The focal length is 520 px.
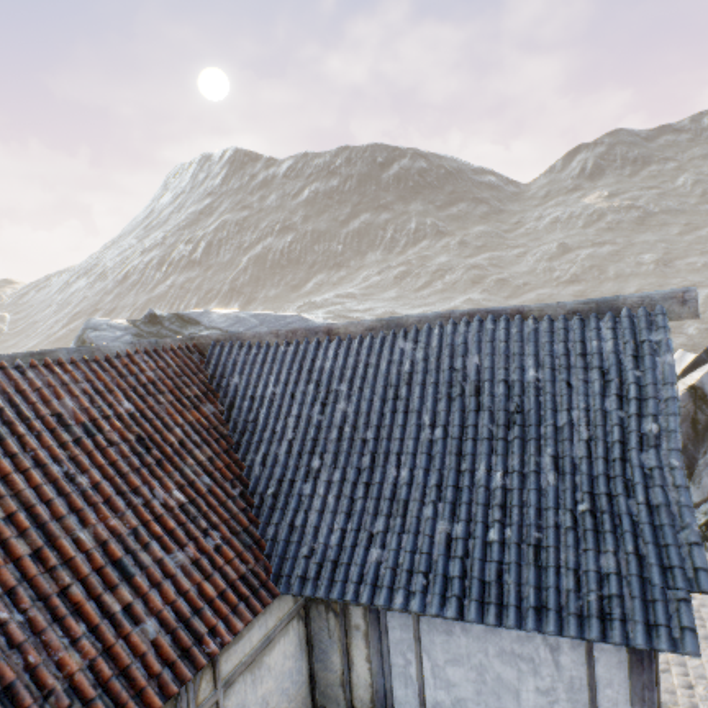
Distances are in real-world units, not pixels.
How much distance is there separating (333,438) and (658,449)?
3911 millimetres

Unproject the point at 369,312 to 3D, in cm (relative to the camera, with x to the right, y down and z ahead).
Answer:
(189, -483, 6032)

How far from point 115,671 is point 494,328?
18.6ft

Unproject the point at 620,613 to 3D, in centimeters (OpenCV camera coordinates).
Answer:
(248, 241, 486)

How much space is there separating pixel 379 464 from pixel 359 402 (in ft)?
3.40

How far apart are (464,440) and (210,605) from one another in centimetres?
341

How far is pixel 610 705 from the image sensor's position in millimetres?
5738

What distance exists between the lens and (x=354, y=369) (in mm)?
7801

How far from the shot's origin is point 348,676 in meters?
7.01

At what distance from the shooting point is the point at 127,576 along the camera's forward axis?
17.3 feet

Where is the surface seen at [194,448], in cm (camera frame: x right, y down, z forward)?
(-221, 131, 737)

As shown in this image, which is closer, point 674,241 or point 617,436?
point 617,436

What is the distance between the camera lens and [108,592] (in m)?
5.05

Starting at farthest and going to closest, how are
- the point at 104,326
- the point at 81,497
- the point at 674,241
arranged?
the point at 674,241
the point at 104,326
the point at 81,497

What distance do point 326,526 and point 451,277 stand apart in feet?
217

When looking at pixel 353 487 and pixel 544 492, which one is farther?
pixel 353 487

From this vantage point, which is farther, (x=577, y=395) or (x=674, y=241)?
(x=674, y=241)

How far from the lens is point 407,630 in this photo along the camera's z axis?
6.64 metres

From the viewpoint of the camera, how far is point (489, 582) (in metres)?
5.47

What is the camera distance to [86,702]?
4238mm

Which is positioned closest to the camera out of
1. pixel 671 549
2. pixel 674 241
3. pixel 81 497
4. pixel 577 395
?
pixel 671 549

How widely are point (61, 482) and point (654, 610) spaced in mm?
5959

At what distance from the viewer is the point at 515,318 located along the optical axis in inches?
282
